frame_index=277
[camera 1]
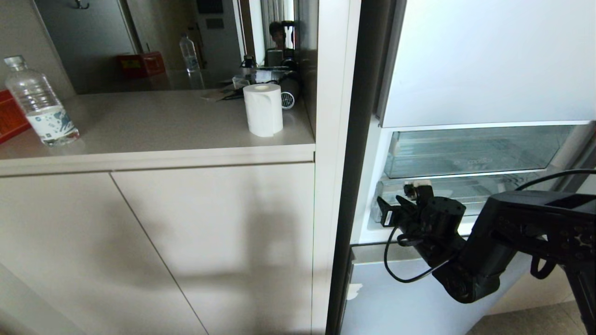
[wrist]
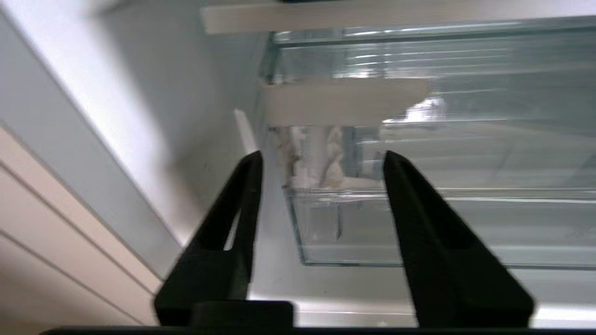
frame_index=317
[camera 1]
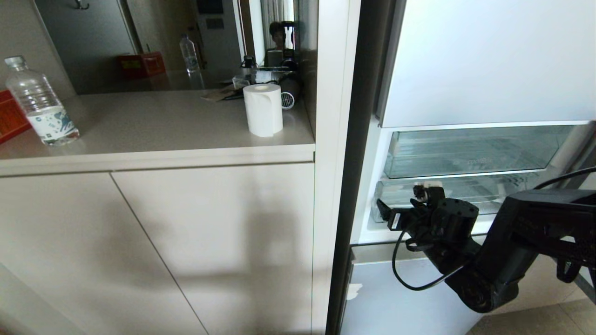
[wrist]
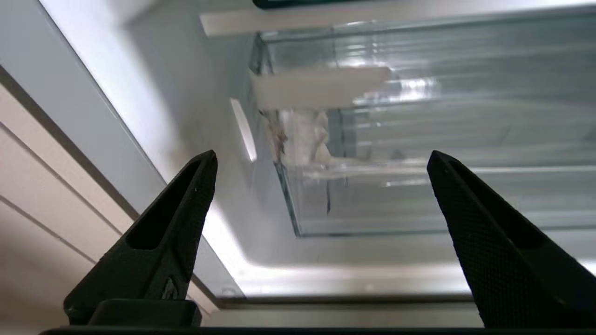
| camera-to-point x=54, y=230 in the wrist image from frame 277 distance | 19.1 cm |
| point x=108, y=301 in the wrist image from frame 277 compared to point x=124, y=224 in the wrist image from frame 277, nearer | point x=124, y=224 in the wrist image from frame 277 |
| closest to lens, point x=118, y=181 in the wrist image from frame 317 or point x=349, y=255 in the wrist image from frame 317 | point x=118, y=181 in the wrist image from frame 317 |
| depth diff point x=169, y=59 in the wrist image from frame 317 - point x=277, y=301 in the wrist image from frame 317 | -14.6 cm |
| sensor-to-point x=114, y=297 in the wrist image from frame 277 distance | 27.0 cm |
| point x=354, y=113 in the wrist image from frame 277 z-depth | 11.6 cm |
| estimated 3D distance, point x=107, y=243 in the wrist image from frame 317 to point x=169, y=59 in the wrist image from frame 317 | 18.8 cm |
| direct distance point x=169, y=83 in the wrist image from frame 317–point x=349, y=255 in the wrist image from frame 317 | 16.7 cm |
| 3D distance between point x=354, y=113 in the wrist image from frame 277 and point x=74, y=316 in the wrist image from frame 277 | 37.2 cm |
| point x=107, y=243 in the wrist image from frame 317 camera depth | 23.5 cm |
